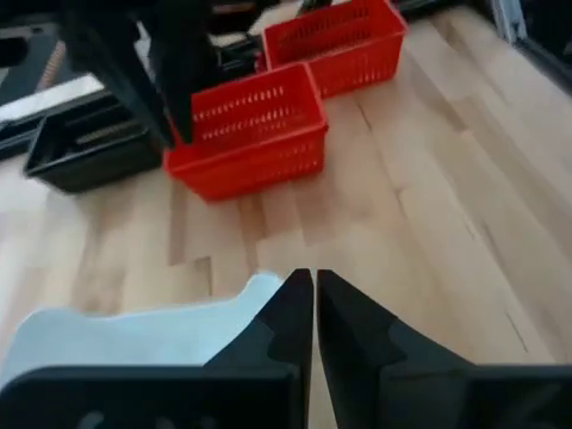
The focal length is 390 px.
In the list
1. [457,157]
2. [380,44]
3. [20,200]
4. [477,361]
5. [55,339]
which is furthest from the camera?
[20,200]

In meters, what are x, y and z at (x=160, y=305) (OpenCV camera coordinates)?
(-0.109, 0.079, 0.330)

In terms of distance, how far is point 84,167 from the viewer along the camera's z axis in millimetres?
427

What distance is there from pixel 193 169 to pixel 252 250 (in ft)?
0.29

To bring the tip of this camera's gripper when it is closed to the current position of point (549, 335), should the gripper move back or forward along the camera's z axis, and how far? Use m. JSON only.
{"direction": "forward", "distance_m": 0.131}

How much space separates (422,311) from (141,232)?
0.909ft

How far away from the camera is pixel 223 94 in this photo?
0.41m

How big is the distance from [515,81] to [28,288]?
53.5 centimetres

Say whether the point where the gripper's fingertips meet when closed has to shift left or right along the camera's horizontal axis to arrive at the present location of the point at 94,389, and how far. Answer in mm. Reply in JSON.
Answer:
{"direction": "left", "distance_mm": 25}

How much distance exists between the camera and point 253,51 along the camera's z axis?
20.57 inches

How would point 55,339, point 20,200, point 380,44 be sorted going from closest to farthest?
point 55,339, point 380,44, point 20,200

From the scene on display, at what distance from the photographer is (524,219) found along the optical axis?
0.29 m

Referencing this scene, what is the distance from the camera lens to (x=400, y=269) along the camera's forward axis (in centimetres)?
29.4

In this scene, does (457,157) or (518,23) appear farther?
(518,23)

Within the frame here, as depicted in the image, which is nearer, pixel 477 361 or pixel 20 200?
pixel 477 361

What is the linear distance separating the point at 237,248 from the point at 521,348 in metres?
0.23

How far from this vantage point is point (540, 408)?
0.118 feet

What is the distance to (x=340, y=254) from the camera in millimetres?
316

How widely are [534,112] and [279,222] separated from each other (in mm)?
256

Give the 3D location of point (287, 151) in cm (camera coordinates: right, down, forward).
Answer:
(0.1, -5.5, 34.3)

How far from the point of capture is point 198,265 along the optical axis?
347mm

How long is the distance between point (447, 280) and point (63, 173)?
407 mm

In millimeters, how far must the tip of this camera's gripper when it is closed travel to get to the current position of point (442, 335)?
186

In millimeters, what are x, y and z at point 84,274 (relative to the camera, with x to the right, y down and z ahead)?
(-201, 60, 377)

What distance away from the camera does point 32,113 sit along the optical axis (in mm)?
604

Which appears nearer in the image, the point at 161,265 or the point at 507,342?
the point at 507,342

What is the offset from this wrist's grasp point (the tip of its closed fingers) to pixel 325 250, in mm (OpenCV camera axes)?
(25, 10, 212)
